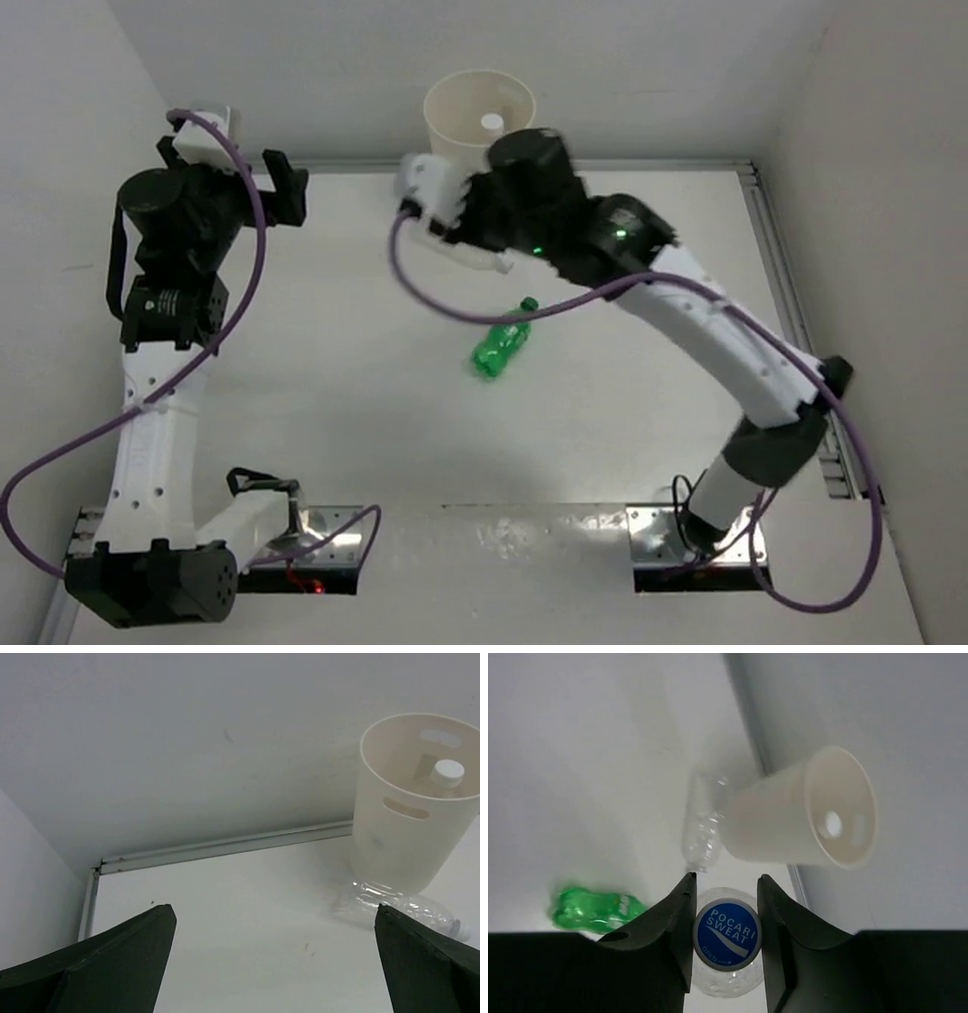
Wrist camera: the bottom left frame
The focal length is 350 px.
The white-capped bottle at pixel (446, 771) left of the gripper?
no
Can you see if the bin at pixel (419, 825) is left of the fingertips?
no
After going 45 centimeters forward, am I still short of the bin at pixel (419, 825)?
no
Compute the distance along the gripper's forward axis from the finger tips to the white-capped bottle at pixel (446, 771).
Estimated 31.4 centimeters.
